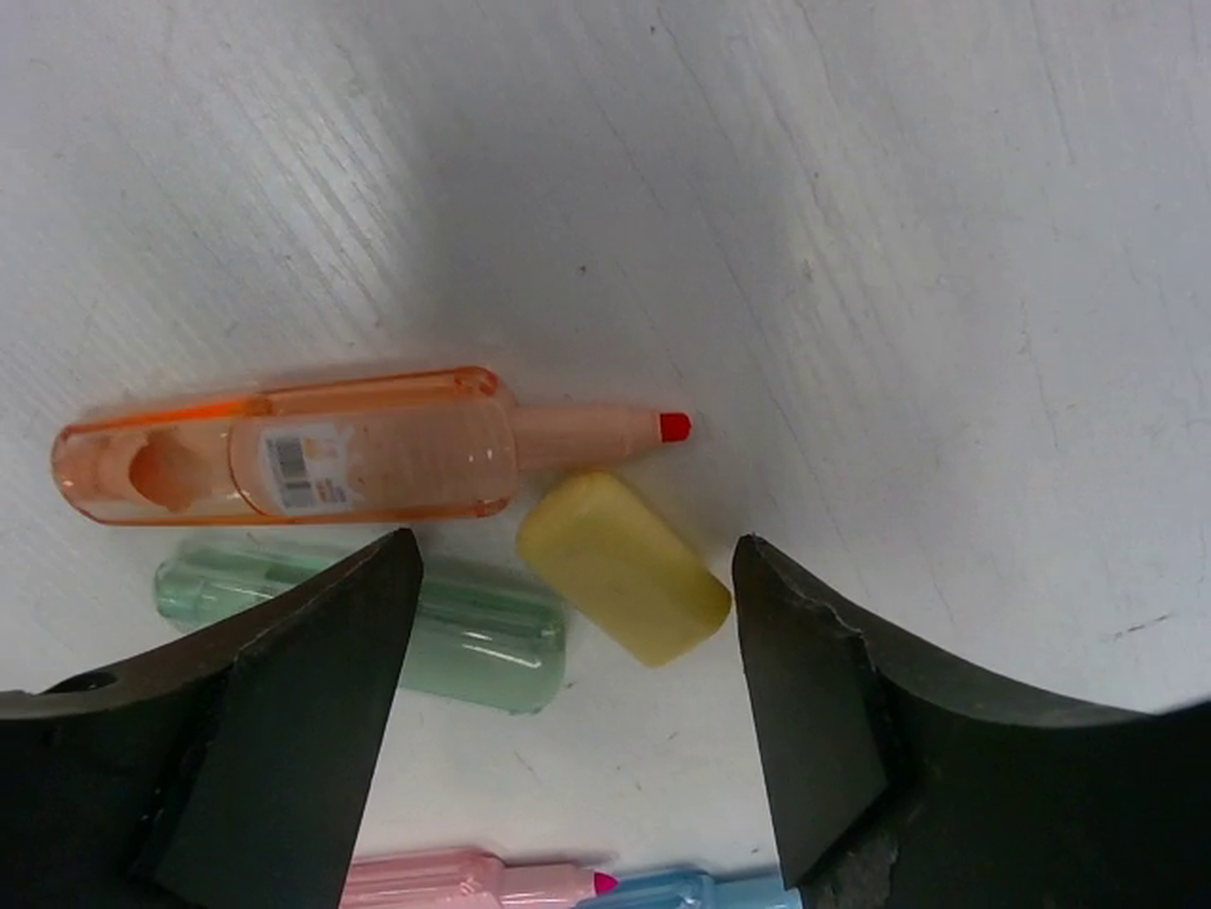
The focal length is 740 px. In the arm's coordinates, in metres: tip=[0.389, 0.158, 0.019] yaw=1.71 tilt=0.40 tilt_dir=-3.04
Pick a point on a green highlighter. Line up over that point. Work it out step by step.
Green highlighter: at (485, 644)
Where the gripper would land: (574, 548)
Error right in the picture ≈ -0.018 m
Error up in the picture ≈ -0.017 m
Picture right, in the arm's axes = (cos(yaw), sin(yaw)) = (cos(1.71), sin(1.71)) = (-0.139, 0.990)
Picture up, in the arm's axes = (-sin(yaw), cos(yaw)) = (-0.990, -0.139)
Move = error right * picture right + error up * picture up = -0.018 * (-0.139, 0.990) + (-0.017) * (-0.990, -0.139) = (0.019, -0.015) m
New position = tip + move = (0.389, 0.158) + (0.019, -0.015) = (0.408, 0.143) m
Distance to move = sqrt(0.019^2 + (-0.015)^2) = 0.024 m
Lined up to begin with (within 0.02 m)? 0.024 >= 0.02, so no
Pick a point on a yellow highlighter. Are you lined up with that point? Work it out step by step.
Yellow highlighter: at (591, 538)
Where the gripper would land: (574, 548)
Error right in the picture ≈ 0.004 m
Error up in the picture ≈ 0.012 m
Picture right, in the arm's axes = (cos(yaw), sin(yaw)) = (cos(1.71), sin(1.71)) = (-0.139, 0.990)
Picture up, in the arm's axes = (-sin(yaw), cos(yaw)) = (-0.990, -0.139)
Move = error right * picture right + error up * picture up = 0.004 * (-0.139, 0.990) + 0.012 * (-0.990, -0.139) = (-0.012, 0.002) m
New position = tip + move = (0.389, 0.158) + (-0.012, 0.002) = (0.377, 0.160) m
Distance to move = sqrt((-0.012)^2 + 0.002^2) = 0.012 m
Lined up (within 0.02 m)? 0.012 < 0.02, so yes
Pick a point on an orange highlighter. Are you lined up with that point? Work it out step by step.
Orange highlighter: at (419, 445)
Where the gripper would land: (574, 548)
Error right in the picture ≈ -0.026 m
Error up in the picture ≈ 0.029 m
Picture right, in the arm's axes = (cos(yaw), sin(yaw)) = (cos(1.71), sin(1.71)) = (-0.139, 0.990)
Picture up, in the arm's axes = (-sin(yaw), cos(yaw)) = (-0.990, -0.139)
Move = error right * picture right + error up * picture up = -0.026 * (-0.139, 0.990) + 0.029 * (-0.990, -0.139) = (-0.025, -0.030) m
New position = tip + move = (0.389, 0.158) + (-0.025, -0.030) = (0.364, 0.128) m
Distance to move = sqrt((-0.025)^2 + (-0.030)^2) = 0.039 m
Lined up (within 0.02 m)? 0.039 >= 0.02, so no
